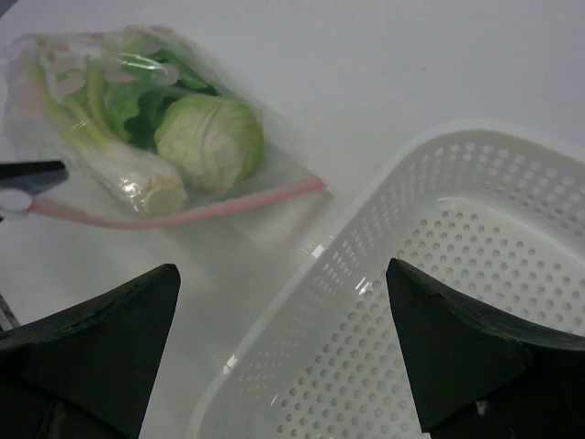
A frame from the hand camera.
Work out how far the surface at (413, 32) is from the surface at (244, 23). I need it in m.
0.212m or so.
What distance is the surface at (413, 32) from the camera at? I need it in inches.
Roughly 15.7in from the viewpoint.
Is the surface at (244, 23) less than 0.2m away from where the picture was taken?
no
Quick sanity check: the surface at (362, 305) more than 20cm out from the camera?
yes
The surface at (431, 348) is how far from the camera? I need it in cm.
Around 10.2cm.
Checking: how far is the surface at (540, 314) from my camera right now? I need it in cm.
Estimated at 28.2cm.
